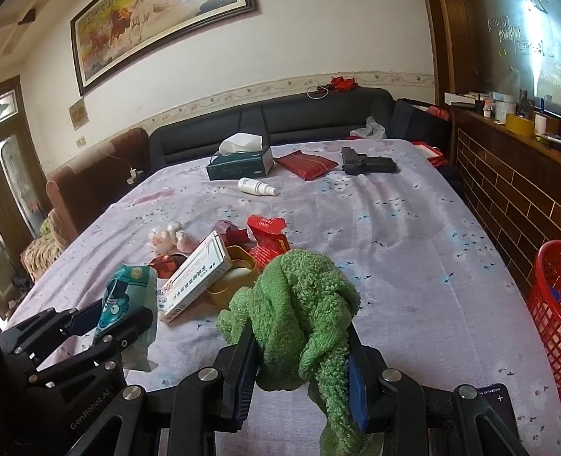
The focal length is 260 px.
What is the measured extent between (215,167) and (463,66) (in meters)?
1.300

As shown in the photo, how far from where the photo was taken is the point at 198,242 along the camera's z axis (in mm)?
396

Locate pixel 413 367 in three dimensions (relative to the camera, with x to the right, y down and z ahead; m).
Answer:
(0.110, 0.113, 0.170)

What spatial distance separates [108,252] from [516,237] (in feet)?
3.545

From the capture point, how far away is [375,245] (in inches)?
12.33

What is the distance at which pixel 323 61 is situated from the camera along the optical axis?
4.889ft

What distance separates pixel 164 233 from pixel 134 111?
2168 millimetres

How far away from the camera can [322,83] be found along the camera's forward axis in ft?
5.162

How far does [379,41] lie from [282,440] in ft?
6.437

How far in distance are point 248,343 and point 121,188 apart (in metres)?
1.998

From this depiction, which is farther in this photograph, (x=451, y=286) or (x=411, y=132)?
(x=411, y=132)

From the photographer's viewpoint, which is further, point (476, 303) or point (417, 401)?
point (476, 303)

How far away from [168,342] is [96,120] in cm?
275.3

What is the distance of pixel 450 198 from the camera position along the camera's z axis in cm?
37.0

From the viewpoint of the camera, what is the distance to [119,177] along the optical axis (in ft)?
5.399

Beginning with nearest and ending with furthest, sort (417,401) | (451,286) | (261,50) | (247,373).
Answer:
(417,401), (247,373), (451,286), (261,50)

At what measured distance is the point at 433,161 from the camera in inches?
39.78

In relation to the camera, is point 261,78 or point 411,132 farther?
point 261,78

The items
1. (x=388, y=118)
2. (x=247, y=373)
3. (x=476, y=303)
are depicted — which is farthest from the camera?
(x=388, y=118)

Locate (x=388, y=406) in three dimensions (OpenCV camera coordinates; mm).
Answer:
(32, 52, 58)

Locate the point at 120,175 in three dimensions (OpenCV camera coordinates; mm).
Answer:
(-1198, -427, 1648)

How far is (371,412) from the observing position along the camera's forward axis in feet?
0.189

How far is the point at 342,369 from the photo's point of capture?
84mm
